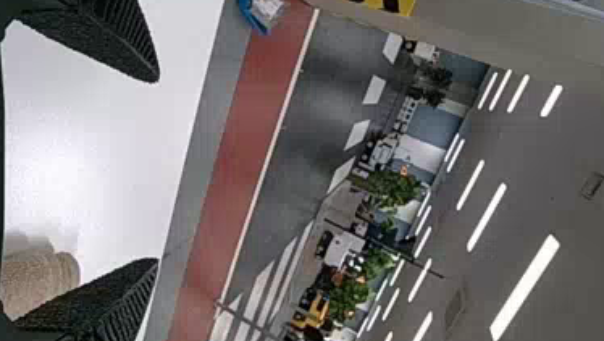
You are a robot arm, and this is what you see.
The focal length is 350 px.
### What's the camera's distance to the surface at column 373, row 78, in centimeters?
640.3 cm from the camera.

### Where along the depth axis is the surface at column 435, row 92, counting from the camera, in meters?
I'd say 13.681 m.

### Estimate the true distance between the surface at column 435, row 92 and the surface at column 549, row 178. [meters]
The distance is about 10.283 m.

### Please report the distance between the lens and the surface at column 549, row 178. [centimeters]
Maybe 414.8 cm.

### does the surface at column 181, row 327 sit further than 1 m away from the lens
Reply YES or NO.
YES.

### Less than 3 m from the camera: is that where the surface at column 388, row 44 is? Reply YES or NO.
NO.

